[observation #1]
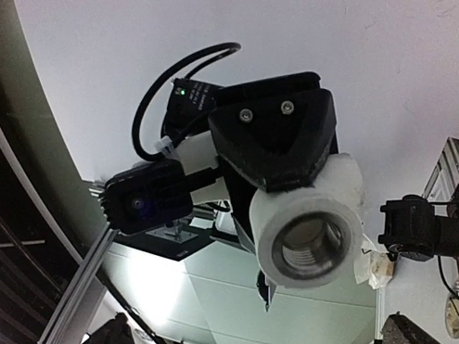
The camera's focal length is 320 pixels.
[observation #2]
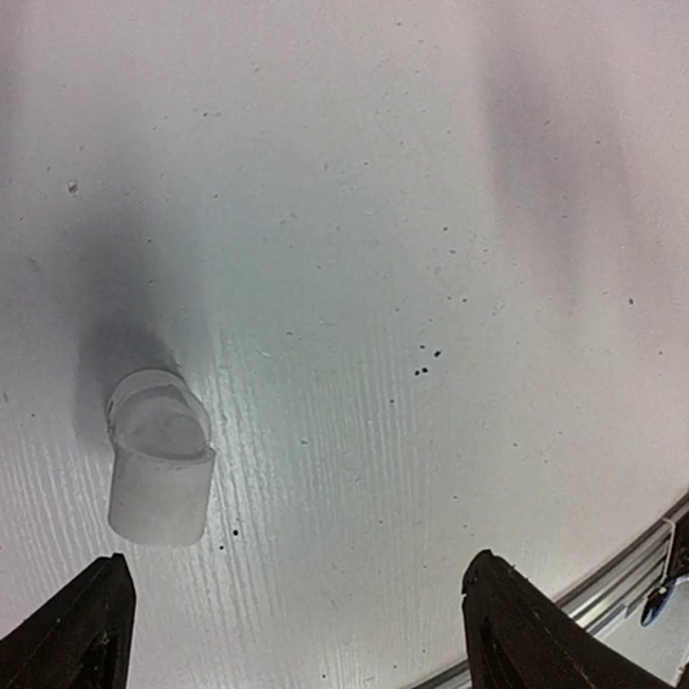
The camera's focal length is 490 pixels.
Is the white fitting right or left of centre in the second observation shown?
Left.
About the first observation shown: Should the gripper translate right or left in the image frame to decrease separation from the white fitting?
Right.
